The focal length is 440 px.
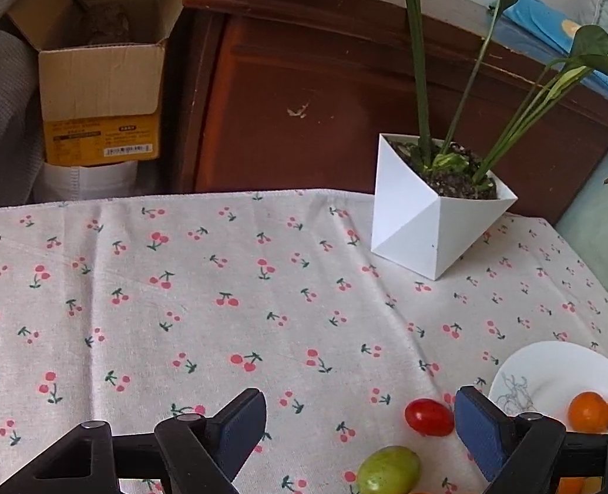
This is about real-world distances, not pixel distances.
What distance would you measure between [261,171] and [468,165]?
0.514ft

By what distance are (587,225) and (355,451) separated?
1.440 feet

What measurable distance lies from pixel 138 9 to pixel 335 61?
42.9 centimetres

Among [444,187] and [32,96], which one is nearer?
[444,187]

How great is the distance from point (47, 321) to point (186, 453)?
0.183 meters

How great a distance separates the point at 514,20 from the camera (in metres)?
0.570

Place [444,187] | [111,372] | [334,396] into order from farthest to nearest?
[444,187] > [334,396] > [111,372]

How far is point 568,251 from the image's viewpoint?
435 millimetres

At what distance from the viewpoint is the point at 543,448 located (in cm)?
7.4

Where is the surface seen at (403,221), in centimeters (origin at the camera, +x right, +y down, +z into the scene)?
(7.0, -1.9, 30.6)

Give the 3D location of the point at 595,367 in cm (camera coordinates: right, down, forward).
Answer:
(23.2, 9.3, 28.6)

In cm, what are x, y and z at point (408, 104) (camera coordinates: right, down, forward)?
(7.9, -11.3, 32.5)

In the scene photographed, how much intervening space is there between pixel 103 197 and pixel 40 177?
0.078 metres

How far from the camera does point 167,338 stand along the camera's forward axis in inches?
9.29

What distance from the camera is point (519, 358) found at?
27.3 centimetres

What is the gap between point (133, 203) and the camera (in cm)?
30.8

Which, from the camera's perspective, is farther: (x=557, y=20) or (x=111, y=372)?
(x=557, y=20)

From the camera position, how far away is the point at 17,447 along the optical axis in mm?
161

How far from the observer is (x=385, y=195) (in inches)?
12.76

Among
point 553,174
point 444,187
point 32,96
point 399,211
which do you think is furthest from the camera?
point 553,174

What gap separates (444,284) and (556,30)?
1.501 feet

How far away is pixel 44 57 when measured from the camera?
0.327 metres
